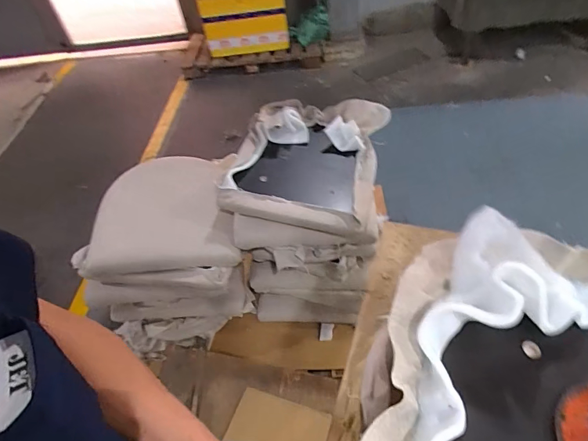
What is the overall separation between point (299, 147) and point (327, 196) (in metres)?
0.22

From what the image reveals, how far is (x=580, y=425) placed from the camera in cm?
42.2

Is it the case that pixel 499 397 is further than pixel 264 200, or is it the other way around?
pixel 264 200

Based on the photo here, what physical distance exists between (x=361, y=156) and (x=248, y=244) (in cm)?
46.2

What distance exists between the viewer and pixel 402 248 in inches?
28.13

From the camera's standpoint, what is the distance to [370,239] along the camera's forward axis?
116.7 centimetres

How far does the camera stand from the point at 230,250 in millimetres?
1227

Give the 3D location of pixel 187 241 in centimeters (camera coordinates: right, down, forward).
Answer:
(-34.1, 6.6, 127.6)

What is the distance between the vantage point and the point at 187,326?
1.43 metres

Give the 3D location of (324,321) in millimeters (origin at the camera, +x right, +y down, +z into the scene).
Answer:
(121, 403, 1555)

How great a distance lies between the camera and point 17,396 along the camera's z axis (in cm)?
20.7

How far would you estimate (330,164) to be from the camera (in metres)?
1.27

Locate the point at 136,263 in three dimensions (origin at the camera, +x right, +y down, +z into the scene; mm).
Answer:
(-498, 137, 1270)

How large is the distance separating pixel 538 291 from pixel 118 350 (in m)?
0.46

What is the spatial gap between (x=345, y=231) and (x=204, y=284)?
0.47m

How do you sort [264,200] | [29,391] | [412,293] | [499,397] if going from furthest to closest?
[264,200] → [412,293] → [499,397] → [29,391]

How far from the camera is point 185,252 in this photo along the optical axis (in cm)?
125.8

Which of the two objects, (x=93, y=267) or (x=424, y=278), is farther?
(x=93, y=267)

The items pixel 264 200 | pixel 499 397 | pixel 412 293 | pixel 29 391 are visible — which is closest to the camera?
pixel 29 391

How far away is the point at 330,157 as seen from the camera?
1.28m

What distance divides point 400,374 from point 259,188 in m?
0.88

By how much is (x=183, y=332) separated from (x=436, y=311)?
3.835ft

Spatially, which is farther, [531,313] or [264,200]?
[264,200]
